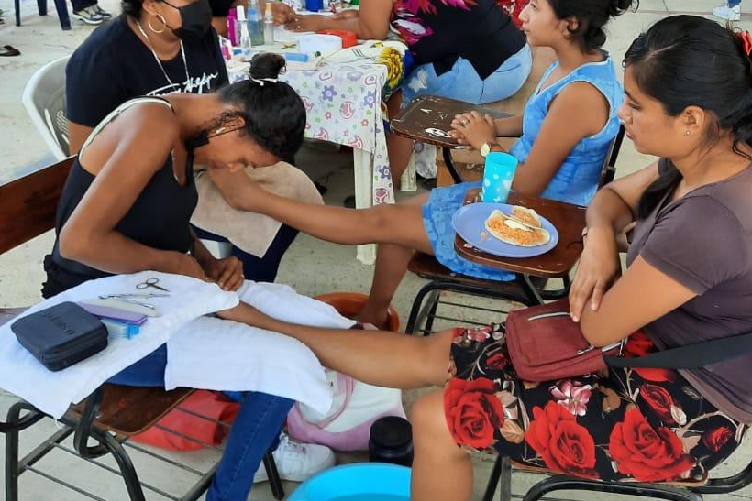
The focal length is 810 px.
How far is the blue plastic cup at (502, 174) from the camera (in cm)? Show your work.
Opposite edges: (502, 151), (495, 203)
True size across the view ~ 14.5 cm
Apparent size = sqrt((502 - 495)**2 + (203 - 151)**2) = 52 px
Depth = focal length * true size / apparent size = 810 * 14.5 / 52 = 225.9 cm
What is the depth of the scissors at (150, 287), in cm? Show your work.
Opposite edges: (136, 289), (169, 289)
True size across the view ~ 7.1 cm
Apparent size = 169 - 136 = 33 px
Depth = focal length * true size / apparent size = 810 * 7.1 / 33 = 174.3 cm
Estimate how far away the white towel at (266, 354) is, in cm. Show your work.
Opposite edges: (166, 346), (326, 371)
True size across the view ~ 34.5 cm
Apparent size = sqrt((326 - 166)**2 + (371 - 346)**2) = 162 px
Depth = focal length * true size / apparent size = 810 * 34.5 / 162 = 172.5 cm
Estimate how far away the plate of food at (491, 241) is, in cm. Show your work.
Opposite edges: (452, 227), (558, 234)
True size across the view ~ 26.5 cm
Apparent size = sqrt((558 - 452)**2 + (234 - 227)**2) = 106 px
Depth = focal length * true size / apparent size = 810 * 26.5 / 106 = 202.5 cm
